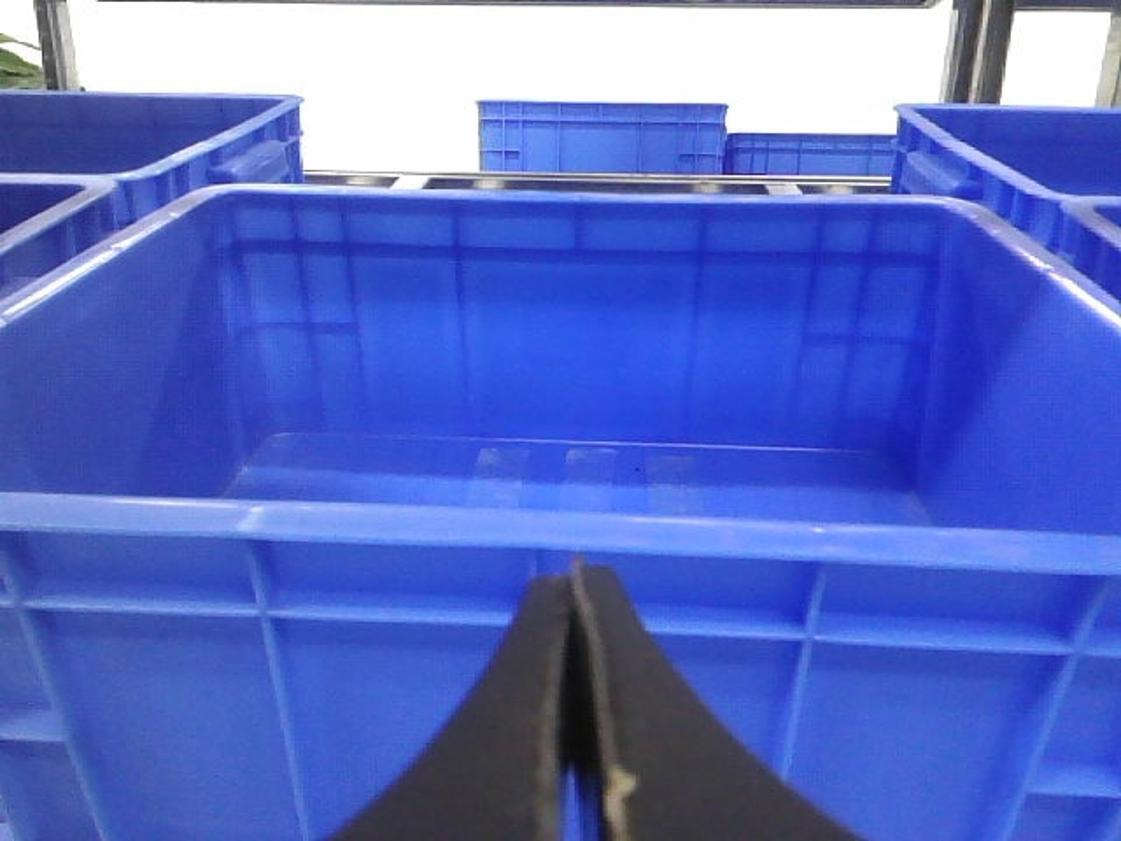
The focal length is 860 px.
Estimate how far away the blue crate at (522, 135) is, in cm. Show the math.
Physical size ≈ 42.4 cm
Edges: (480, 136), (723, 139)
Size in pixels = √((723 − 480)² + (139 − 136)²) = 243 px
Distance from the camera = focal length × physical size / size in pixels = 860 × 42.4 / 243 = 150.1 cm
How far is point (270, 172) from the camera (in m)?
0.713
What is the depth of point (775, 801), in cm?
6.5
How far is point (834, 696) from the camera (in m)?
0.226
